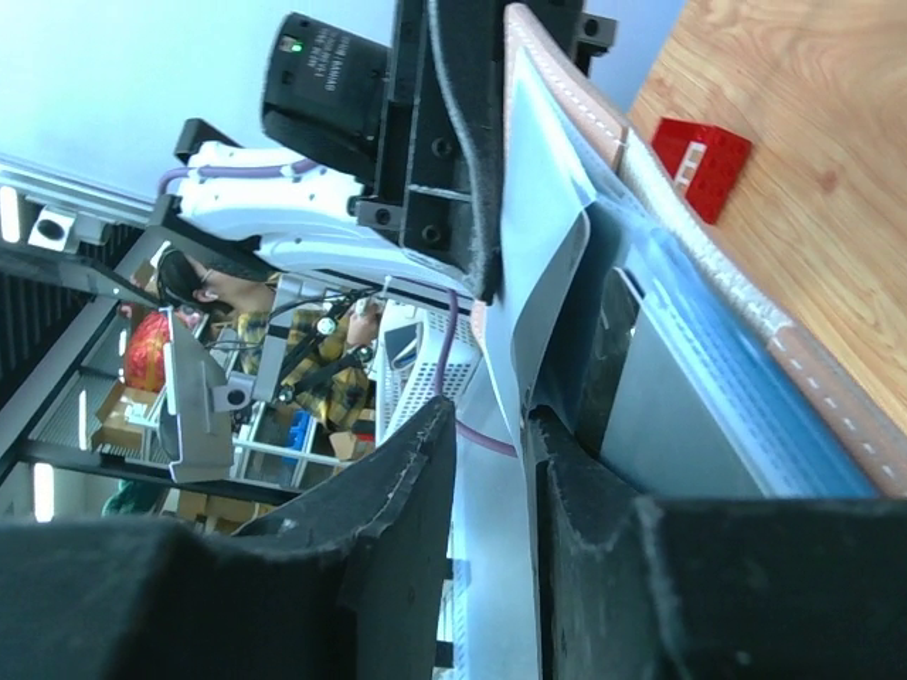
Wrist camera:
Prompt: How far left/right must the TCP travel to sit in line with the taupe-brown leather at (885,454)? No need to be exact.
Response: 2 in to the right

